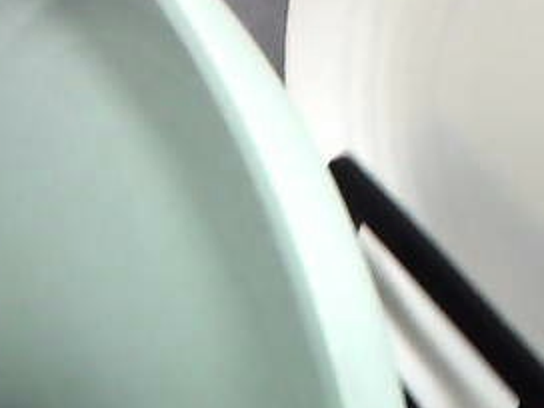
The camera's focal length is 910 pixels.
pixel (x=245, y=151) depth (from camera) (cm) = 10.1
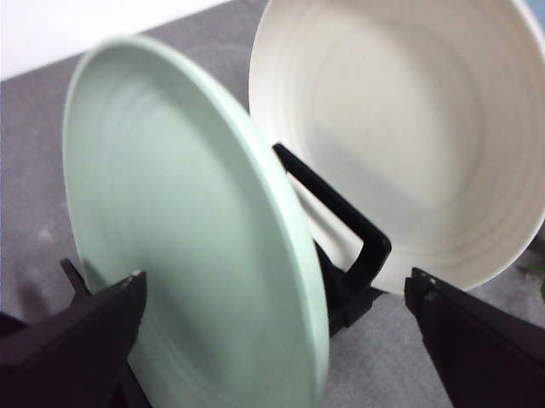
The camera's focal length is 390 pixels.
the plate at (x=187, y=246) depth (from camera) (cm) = 19.5
